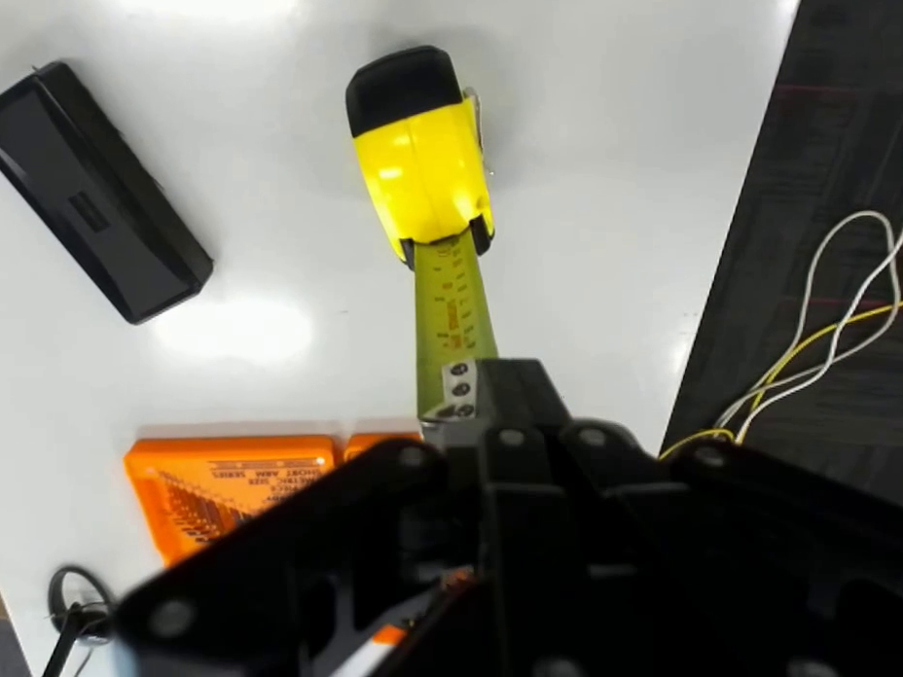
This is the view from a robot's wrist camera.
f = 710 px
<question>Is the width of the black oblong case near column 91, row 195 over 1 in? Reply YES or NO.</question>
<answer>YES.</answer>
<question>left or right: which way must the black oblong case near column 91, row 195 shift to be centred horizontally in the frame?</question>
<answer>Right.</answer>
